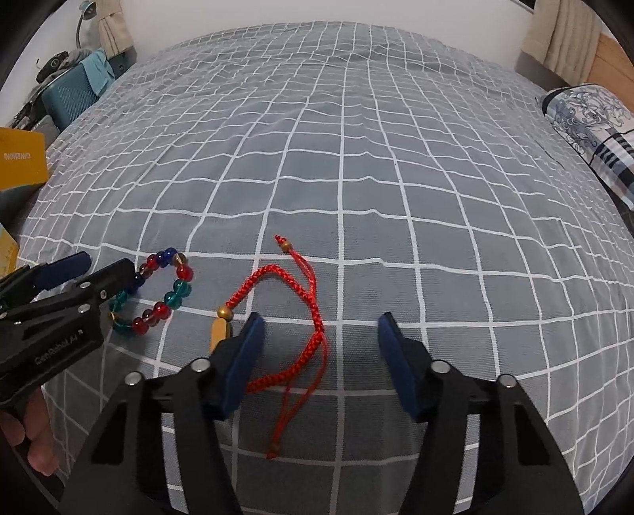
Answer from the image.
**What is the distance between the camera and point (428,119) in centimetres? Roughly is fine. Just the number.**
28

**Say whether point (507,236) is located less than 8.5 cm from the camera that shot this. Write 1 for yes and 0 for no.**
0

**What's the distance to point (439,426) from the camera position in centimetres? Roughly is fine. Just the number.**
5

**Is the camera closer to point (440,89) than to point (228,445)? Write 1 for yes and 0 for no.**
0

**ok so point (154,342) and point (198,224), which one is further away from the camera in this shot**
point (198,224)

